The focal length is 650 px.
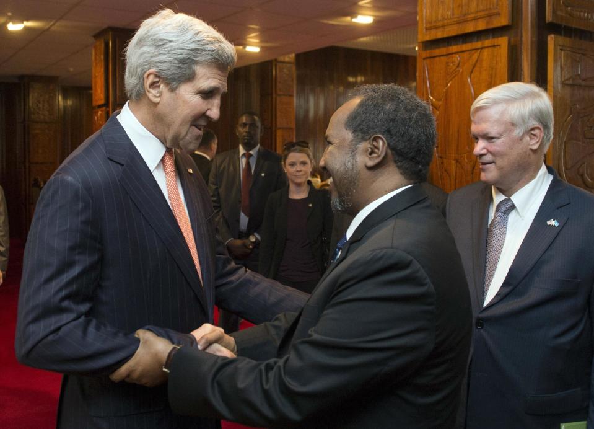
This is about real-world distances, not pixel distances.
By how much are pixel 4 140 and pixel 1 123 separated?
367 millimetres

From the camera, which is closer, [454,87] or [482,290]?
[482,290]

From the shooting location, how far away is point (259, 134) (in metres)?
5.92

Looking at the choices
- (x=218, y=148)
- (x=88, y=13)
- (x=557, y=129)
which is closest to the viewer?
(x=557, y=129)

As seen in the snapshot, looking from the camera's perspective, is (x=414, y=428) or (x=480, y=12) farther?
(x=480, y=12)

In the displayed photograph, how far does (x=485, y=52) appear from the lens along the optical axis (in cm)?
316

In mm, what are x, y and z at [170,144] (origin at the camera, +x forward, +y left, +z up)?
(1828, 355, 196)

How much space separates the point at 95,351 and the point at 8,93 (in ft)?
46.7

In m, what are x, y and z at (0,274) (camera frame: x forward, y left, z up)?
(4.29, 1.95, -0.39)

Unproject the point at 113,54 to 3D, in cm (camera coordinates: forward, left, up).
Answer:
(793, 224, 195)

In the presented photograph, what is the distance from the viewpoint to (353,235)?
153cm

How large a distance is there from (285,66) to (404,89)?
29.6 ft

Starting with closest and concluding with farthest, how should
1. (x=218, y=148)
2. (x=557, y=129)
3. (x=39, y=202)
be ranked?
(x=39, y=202)
(x=557, y=129)
(x=218, y=148)

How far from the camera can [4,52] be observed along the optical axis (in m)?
9.99

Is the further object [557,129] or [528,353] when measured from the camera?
[557,129]

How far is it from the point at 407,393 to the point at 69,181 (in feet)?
3.06

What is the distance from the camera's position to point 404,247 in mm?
1365

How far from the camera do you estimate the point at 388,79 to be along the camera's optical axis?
43.5ft

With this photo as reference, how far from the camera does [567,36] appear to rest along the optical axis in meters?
3.19

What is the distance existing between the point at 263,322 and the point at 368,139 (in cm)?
83

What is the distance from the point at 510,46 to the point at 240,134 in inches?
123

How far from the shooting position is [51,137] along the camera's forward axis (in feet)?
42.4

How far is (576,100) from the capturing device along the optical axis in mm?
3176
